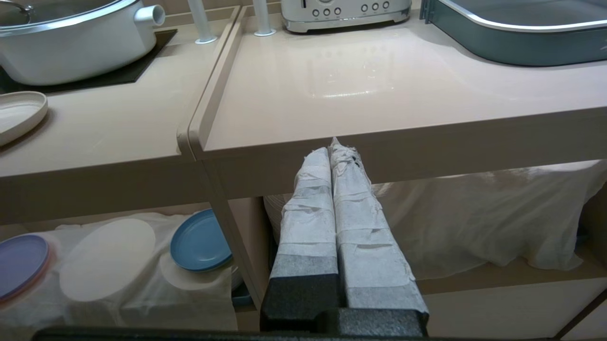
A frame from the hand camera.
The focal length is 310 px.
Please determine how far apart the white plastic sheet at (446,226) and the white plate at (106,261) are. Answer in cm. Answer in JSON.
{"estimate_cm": 84.9}

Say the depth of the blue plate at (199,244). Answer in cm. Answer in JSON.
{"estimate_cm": 79.0}

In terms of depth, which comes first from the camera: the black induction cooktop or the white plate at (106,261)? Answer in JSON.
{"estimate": "black induction cooktop"}

